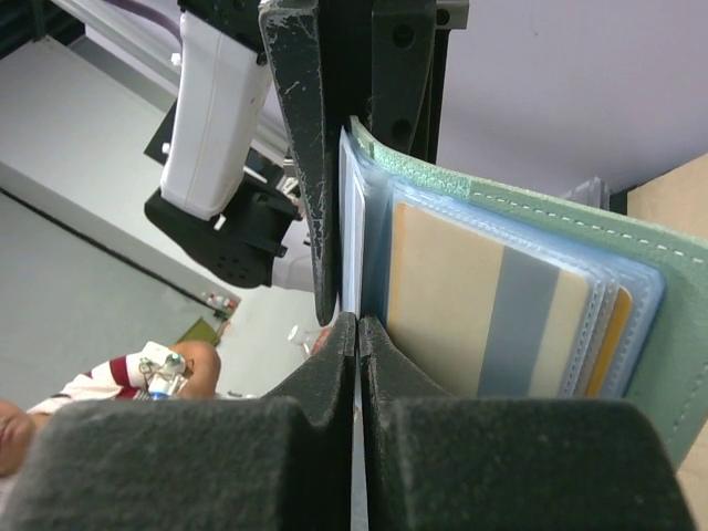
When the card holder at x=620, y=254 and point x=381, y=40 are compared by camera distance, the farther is point x=381, y=40.
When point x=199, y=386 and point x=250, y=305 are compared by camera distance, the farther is point x=250, y=305.
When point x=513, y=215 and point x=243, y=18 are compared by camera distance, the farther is point x=243, y=18.
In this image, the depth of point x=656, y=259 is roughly 89 mm.
